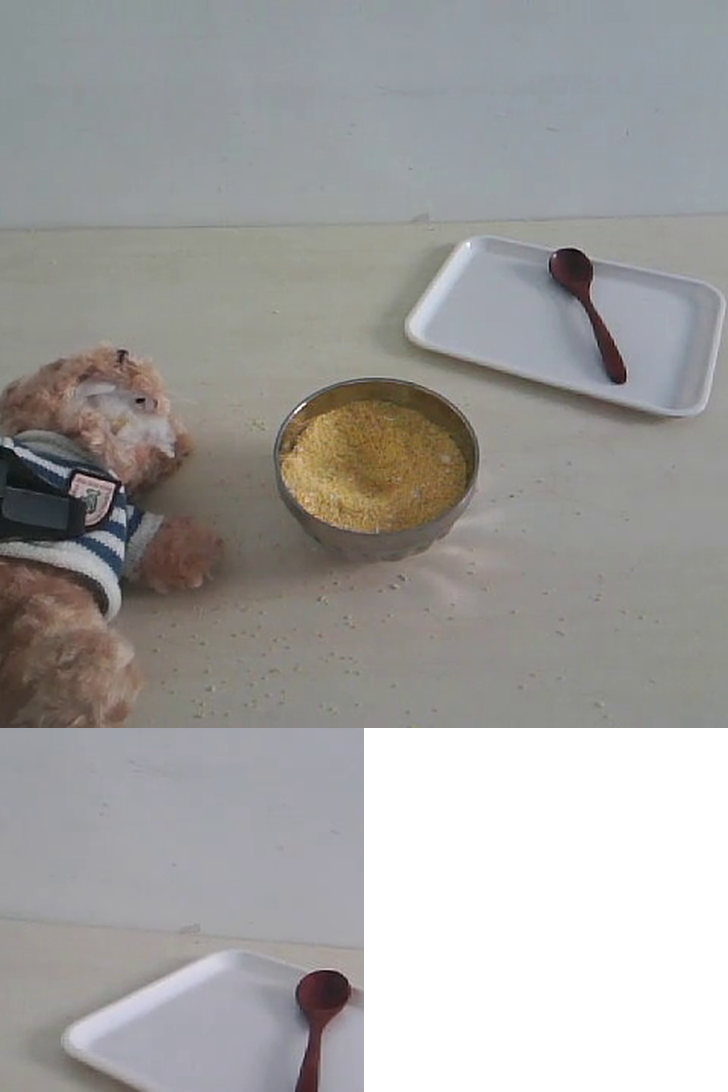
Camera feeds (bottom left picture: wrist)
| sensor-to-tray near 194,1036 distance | 56.2 cm. |
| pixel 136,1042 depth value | 56.1 cm. |
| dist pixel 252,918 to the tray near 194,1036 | 17.8 cm. |
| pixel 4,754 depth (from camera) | 72.0 cm. |
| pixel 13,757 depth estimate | 71.9 cm. |
